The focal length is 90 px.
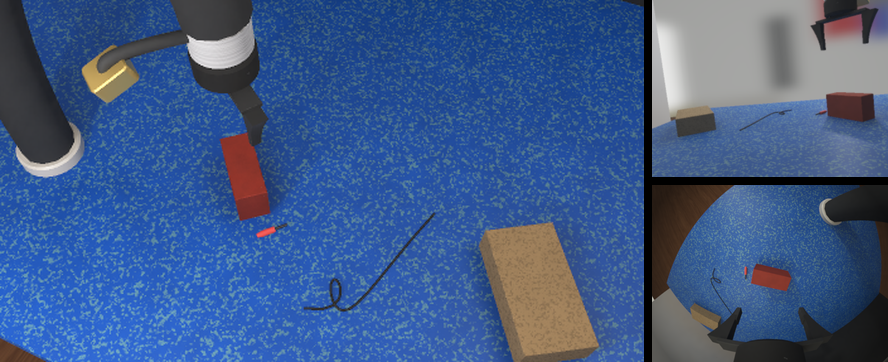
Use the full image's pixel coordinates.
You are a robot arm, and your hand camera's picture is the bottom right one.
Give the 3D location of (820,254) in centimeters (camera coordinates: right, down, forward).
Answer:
(16.2, -6.2, 27.4)

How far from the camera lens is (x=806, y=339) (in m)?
0.455

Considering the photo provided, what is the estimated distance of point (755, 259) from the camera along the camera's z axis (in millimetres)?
282

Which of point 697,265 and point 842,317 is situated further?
point 842,317

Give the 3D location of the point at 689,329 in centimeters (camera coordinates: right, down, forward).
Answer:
(-57.4, 39.8, 41.6)

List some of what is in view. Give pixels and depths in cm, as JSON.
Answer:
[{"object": "box", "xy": [705, 316], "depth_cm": 33.0}, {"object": "plug", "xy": [745, 271], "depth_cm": 28.8}, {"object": "block", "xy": [770, 277], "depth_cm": 24.3}]

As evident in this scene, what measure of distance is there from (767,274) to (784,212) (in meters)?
0.183

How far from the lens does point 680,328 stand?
35.2 cm

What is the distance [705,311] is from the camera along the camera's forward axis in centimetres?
35.5

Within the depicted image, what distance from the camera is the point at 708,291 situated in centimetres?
32.8

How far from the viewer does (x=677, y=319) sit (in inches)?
14.53

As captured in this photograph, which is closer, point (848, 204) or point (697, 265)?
point (848, 204)

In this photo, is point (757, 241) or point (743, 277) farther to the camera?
point (743, 277)

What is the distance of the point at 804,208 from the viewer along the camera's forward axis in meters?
0.224

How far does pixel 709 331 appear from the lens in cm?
55.7

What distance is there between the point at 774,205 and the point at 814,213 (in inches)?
4.80

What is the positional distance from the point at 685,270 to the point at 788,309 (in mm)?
464

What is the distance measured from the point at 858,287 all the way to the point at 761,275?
0.477 meters
